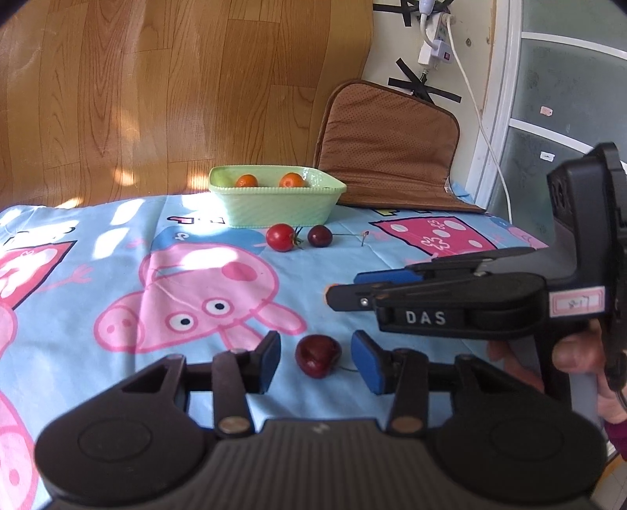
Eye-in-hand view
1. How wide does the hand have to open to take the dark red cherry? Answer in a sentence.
I'd put it at 2.6 centimetres.
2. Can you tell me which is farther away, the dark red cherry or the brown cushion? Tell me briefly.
Probably the brown cushion.
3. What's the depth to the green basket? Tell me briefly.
Around 34.2 centimetres.
